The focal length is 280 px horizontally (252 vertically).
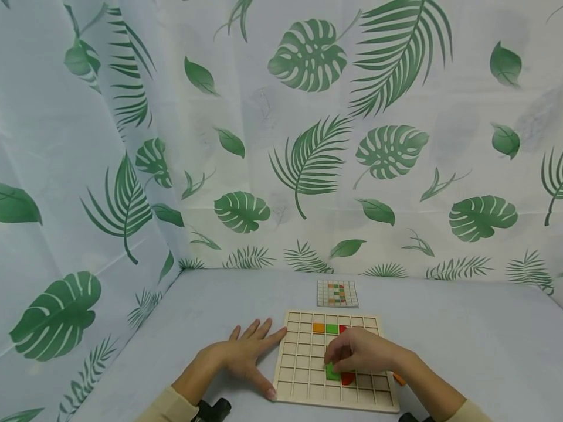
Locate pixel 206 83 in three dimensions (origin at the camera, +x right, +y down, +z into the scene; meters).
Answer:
(-0.156, -0.299, 0.604)

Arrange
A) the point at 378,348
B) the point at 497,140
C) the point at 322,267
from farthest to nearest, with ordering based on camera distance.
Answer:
the point at 322,267
the point at 497,140
the point at 378,348

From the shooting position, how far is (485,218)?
0.649 m

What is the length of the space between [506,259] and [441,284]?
178 mm

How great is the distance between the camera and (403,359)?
1.467 ft

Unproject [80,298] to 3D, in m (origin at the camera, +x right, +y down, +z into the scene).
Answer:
(-0.313, 0.151, 0.458)

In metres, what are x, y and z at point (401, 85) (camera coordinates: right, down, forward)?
(0.232, -0.270, 0.540)

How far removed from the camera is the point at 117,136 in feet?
1.487

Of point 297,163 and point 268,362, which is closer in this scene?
point 268,362

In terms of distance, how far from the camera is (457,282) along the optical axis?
0.777m

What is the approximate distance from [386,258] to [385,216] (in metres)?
0.160

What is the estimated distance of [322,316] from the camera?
67.4 cm

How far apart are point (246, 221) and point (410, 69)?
0.523m

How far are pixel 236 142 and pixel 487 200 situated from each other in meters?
0.595

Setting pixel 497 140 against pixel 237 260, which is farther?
pixel 237 260

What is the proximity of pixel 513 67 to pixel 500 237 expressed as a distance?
42.8cm

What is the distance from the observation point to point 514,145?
0.560m

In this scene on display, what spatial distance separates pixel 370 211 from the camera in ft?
2.249

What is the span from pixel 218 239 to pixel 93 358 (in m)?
0.386

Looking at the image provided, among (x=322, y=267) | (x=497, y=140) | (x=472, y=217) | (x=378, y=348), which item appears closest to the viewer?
(x=378, y=348)

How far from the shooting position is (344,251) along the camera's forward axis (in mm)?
779

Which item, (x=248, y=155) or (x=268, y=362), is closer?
(x=268, y=362)

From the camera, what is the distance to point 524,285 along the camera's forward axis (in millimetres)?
744
